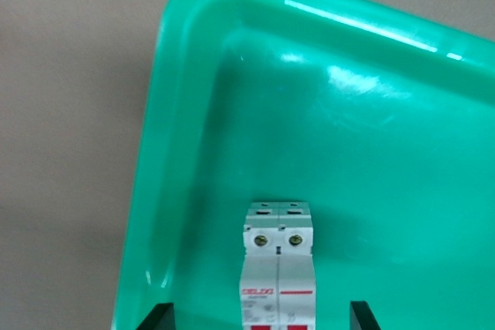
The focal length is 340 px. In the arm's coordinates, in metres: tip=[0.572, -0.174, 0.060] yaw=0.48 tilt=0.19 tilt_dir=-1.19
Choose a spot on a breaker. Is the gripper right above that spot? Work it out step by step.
Breaker: pixel (278, 283)
Where the gripper would land: (261, 311)
Error right in the picture ≈ 0.008 m
Error up in the picture ≈ 0.015 m
Picture right, in the arm's axes = (cos(yaw), sin(yaw)) = (cos(0.48), sin(0.48)) = (0.887, 0.462)
Picture up, in the arm's axes = (-sin(yaw), cos(yaw)) = (-0.462, 0.887)
Move = error right × picture right + error up × picture up = 0.008 × (0.887, 0.462) + 0.015 × (-0.462, 0.887) = (0.000, 0.017) m
Target = tip + move = (0.572, -0.174) + (0.000, 0.017) = (0.572, -0.157) m
Length of the move = √(0.000² + 0.017²) = 0.017 m
Lined up (within 0.02 m)? 0.017 < 0.02, so yes
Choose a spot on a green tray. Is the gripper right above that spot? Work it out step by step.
Green tray: pixel (440, 196)
Where the gripper would land: (261, 311)
Error right in the picture ≈ 0.107 m
Error up in the picture ≈ 0.035 m
Picture right, in the arm's axes = (cos(yaw), sin(yaw)) = (cos(0.48), sin(0.48)) = (0.887, 0.462)
Picture up, in the arm's axes = (-sin(yaw), cos(yaw)) = (-0.462, 0.887)
Move = error right × picture right + error up × picture up = 0.107 × (0.887, 0.462) + 0.035 × (-0.462, 0.887) = (0.079, 0.080) m
Target = tip + move = (0.572, -0.174) + (0.079, 0.080) = (0.651, -0.094) m
Length of the move = √(0.079² + 0.080²) = 0.112 m
Lined up (within 0.02 m)? 0.112 ≥ 0.02, so no
